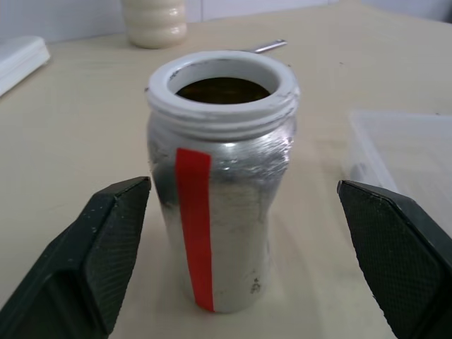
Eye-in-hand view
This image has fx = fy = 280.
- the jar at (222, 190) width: 41 mm.
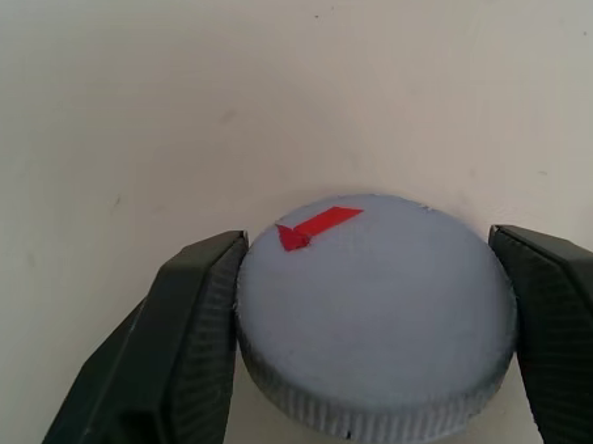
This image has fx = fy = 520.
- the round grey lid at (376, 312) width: 45 mm.
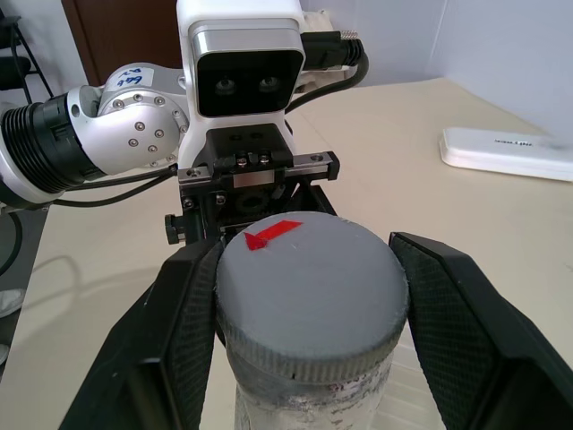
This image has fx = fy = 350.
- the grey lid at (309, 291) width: 46 mm.
